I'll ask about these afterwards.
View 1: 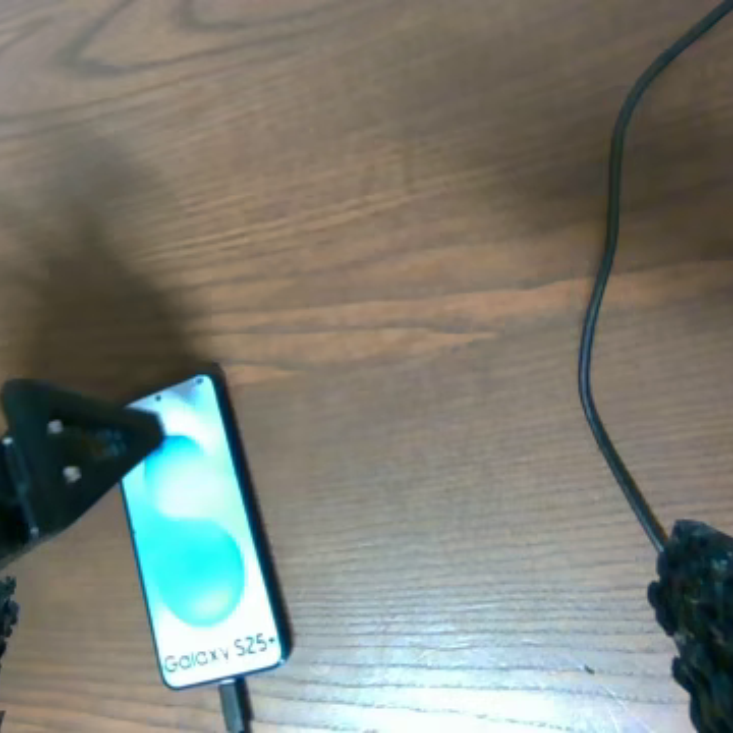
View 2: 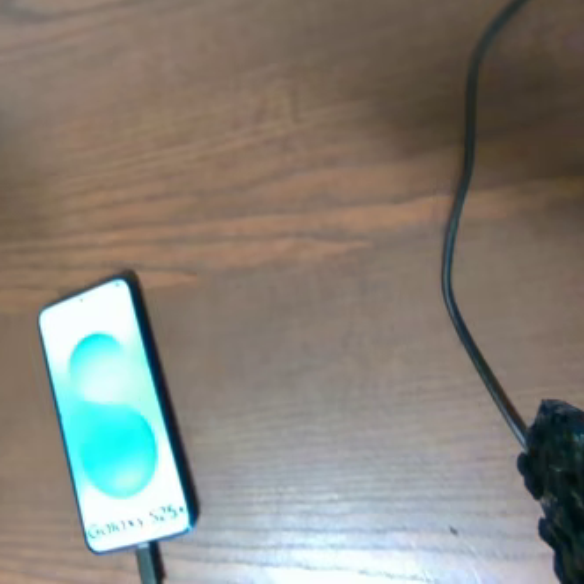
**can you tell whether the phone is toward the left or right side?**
Left.

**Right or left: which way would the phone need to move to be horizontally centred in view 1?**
Right.

